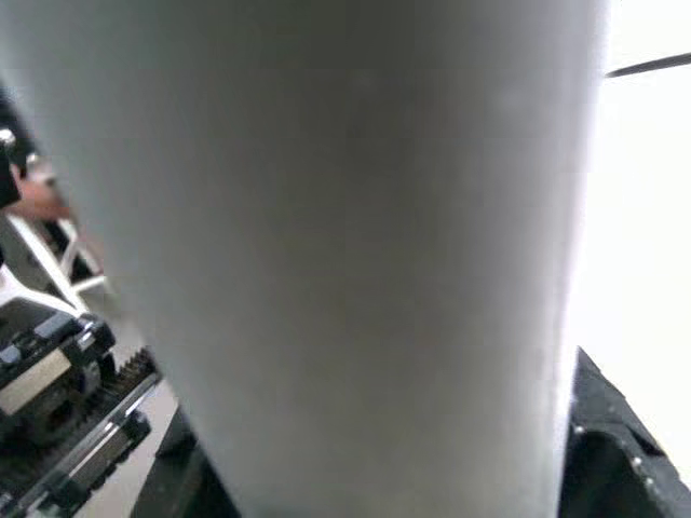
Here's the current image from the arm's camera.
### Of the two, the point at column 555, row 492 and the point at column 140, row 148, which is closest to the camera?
point at column 140, row 148

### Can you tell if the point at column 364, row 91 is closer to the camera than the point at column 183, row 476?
yes

